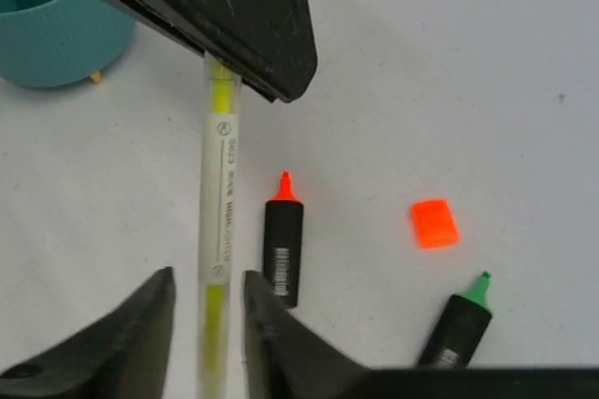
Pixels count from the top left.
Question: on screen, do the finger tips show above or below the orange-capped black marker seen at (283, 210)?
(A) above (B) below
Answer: B

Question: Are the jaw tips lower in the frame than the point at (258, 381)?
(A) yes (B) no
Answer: B

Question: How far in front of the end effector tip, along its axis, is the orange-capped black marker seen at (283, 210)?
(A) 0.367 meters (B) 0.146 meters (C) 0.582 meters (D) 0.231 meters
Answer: B

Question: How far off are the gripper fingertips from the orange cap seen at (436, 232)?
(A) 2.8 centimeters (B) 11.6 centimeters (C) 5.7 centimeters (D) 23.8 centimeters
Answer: D

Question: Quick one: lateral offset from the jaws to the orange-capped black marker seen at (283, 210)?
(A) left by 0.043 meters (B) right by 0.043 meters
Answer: B

